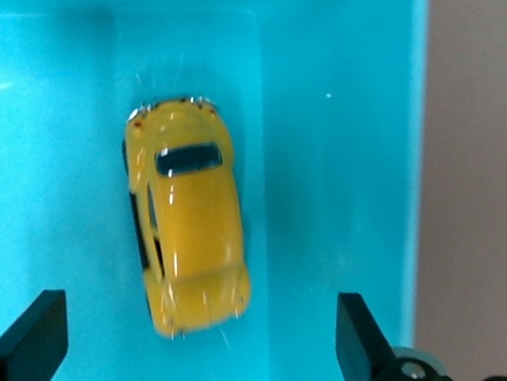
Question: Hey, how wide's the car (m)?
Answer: 0.045

